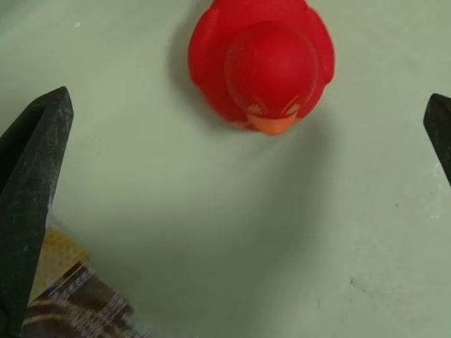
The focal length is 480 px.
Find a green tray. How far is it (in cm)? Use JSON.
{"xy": [284, 244], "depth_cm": 15.9}
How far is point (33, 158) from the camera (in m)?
0.094
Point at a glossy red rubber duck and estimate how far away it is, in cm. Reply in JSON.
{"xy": [260, 52], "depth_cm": 12.6}
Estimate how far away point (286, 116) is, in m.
0.133
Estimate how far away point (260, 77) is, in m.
0.126
